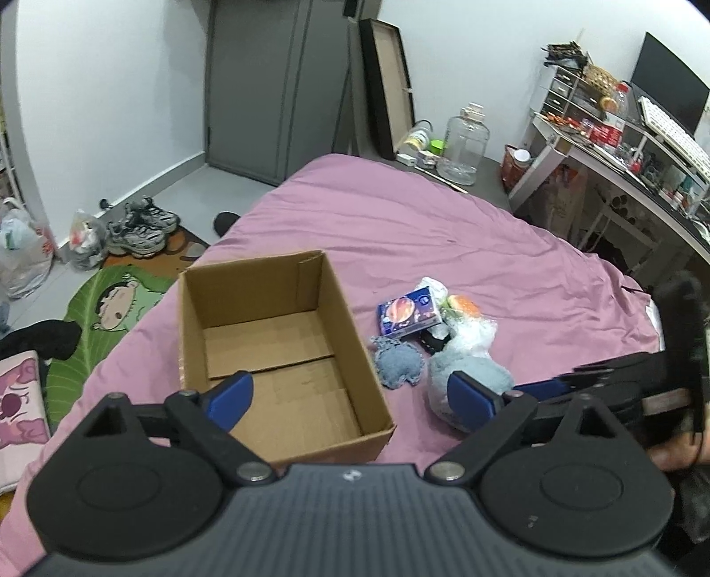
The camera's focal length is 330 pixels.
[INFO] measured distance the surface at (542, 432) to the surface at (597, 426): 0.7 inches
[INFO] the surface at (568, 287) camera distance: 21.7 inches
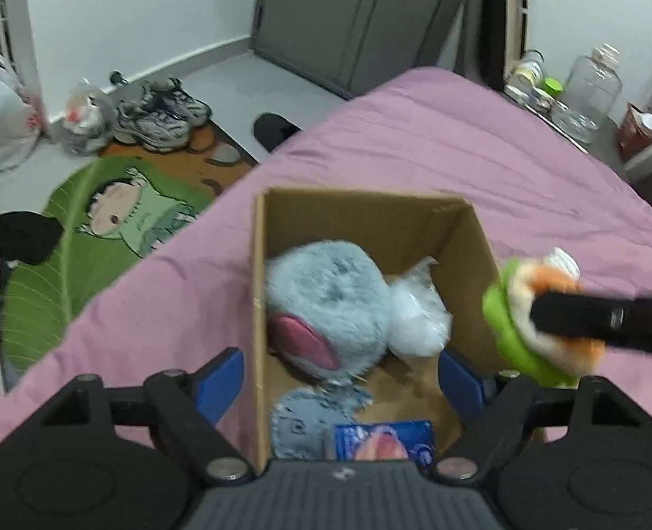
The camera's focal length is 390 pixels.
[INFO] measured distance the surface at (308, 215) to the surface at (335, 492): 9.0 inches
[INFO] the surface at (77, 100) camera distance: 34.3 inches
